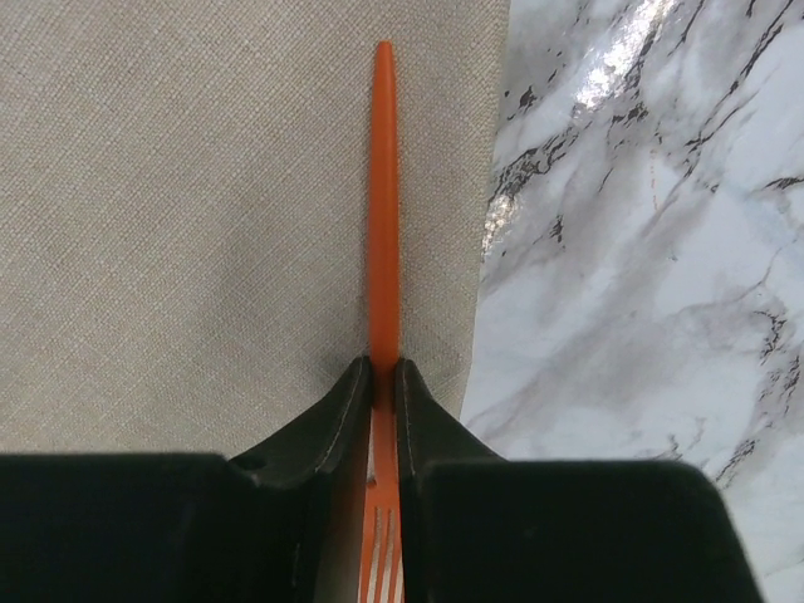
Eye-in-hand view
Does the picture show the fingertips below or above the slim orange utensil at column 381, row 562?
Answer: above
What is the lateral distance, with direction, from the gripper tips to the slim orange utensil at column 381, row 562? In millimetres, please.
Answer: 2 mm left
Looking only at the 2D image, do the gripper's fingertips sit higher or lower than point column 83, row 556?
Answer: higher
